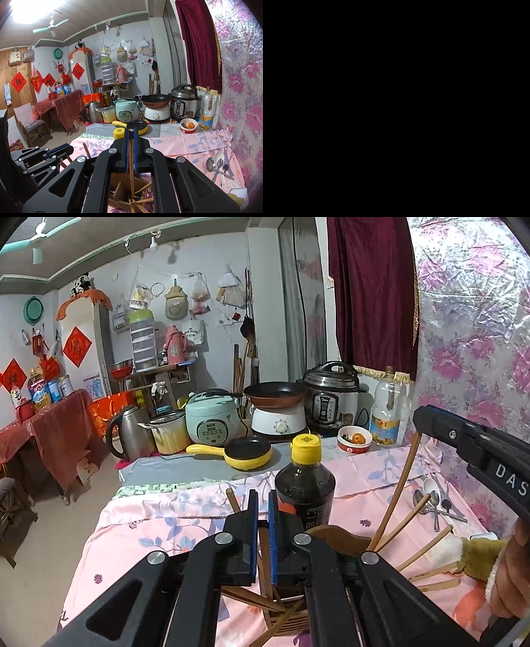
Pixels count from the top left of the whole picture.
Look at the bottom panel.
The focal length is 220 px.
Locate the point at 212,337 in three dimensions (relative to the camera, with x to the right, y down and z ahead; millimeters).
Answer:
(-548, -1002, 2101)

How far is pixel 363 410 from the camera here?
899mm

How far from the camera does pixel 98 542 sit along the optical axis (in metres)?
0.37

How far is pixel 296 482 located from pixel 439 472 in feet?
1.97

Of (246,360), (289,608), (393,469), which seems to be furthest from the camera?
(246,360)

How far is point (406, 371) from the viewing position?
0.56 meters

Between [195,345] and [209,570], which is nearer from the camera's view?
[209,570]

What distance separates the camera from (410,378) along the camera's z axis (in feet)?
1.86

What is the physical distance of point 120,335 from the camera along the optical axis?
185.2 centimetres

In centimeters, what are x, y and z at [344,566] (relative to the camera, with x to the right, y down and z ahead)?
(3.0, 5.0, 6.7)

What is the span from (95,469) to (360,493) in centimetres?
212.6

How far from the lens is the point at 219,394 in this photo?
0.82m

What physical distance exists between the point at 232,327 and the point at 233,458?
1893 mm

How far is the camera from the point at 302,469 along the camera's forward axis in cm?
24.3

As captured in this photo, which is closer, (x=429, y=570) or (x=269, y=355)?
(x=429, y=570)

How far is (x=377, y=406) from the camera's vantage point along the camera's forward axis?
713 mm

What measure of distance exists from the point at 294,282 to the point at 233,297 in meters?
0.65
